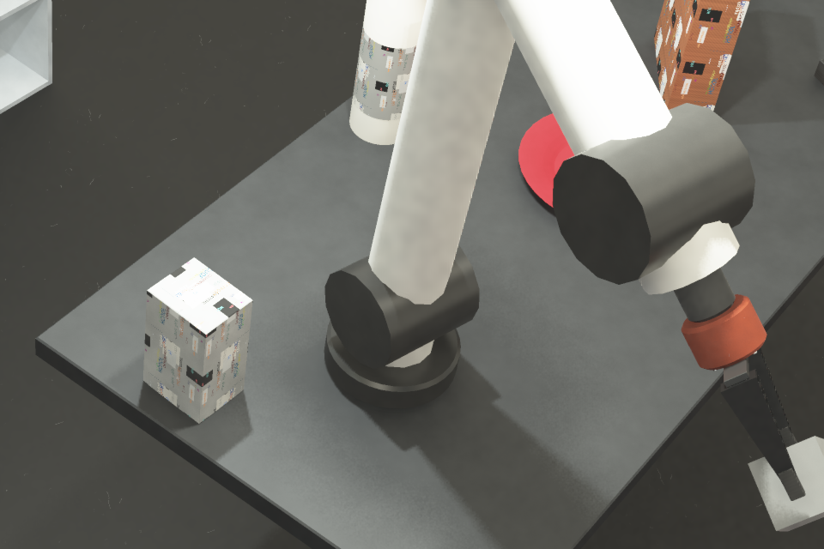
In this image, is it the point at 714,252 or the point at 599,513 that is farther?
the point at 599,513

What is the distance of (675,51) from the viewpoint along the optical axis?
7.453 feet

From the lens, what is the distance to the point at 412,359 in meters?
1.907

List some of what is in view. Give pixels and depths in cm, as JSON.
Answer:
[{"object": "box", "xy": [196, 340], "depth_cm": 178.3}]

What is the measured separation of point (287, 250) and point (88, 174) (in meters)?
1.207

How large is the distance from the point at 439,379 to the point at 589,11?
568 millimetres

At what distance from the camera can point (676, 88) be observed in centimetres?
226.5

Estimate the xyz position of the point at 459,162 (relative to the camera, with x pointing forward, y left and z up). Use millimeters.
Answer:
(1692, -44, 104)

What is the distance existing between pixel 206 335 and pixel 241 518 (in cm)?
99.3

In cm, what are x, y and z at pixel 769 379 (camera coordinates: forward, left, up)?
(153.2, -30.1, -8.8)

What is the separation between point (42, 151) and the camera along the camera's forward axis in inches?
126.05

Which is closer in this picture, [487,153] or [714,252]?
[714,252]

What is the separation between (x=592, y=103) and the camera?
56.59 inches

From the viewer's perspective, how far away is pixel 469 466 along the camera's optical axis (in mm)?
1875

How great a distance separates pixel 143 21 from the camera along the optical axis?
3488 mm

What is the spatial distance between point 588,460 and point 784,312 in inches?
53.37

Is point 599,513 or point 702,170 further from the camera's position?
point 599,513

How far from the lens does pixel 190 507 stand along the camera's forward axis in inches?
106.86
